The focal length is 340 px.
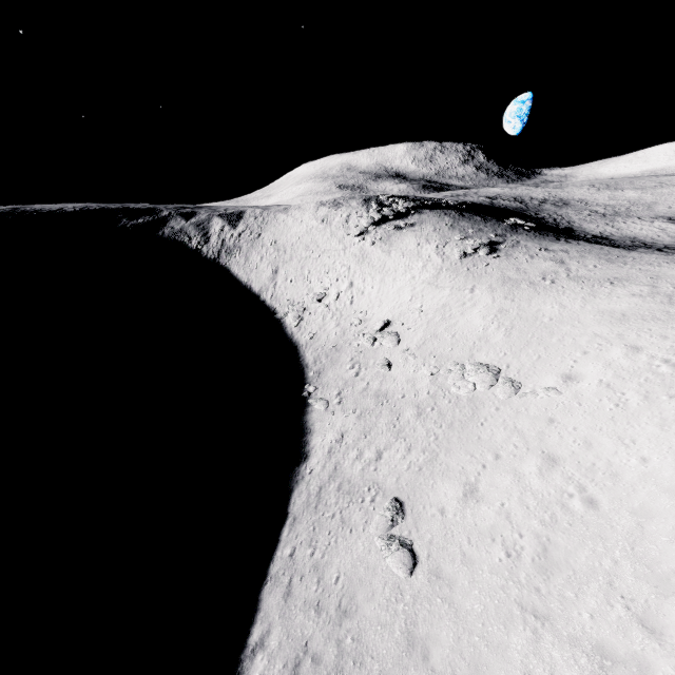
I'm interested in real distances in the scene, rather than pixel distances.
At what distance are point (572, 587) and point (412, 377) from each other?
14.3 metres

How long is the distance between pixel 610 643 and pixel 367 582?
631cm

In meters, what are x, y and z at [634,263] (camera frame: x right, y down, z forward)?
(22.53, -5.64, 25.61)

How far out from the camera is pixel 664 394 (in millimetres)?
13320

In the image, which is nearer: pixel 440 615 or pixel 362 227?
pixel 440 615

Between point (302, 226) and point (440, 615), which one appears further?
point (302, 226)

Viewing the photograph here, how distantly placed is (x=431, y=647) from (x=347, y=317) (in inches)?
1004

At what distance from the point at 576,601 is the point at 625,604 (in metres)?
1.03

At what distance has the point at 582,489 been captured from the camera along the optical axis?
11.4 m

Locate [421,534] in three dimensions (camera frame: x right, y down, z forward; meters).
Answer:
(3.04, 7.14, 12.25)

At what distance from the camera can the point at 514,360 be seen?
65.4 ft

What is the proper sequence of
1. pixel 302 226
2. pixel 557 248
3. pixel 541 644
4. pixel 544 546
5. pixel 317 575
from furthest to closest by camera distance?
pixel 302 226 > pixel 557 248 > pixel 317 575 > pixel 544 546 > pixel 541 644

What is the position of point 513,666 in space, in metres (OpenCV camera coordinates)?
(4.09, 7.66, 7.87)

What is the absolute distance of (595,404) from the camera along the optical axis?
14.6 metres

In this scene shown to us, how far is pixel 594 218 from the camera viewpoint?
160ft

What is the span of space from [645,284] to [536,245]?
12.8 meters

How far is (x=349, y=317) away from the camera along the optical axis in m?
32.1

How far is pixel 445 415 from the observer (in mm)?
18156

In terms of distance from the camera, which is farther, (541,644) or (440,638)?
(440,638)

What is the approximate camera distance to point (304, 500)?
1565 cm

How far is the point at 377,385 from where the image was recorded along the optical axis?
23281 millimetres

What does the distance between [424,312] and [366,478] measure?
16534 millimetres

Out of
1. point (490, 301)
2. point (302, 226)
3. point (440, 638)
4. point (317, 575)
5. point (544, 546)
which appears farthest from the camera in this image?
point (302, 226)
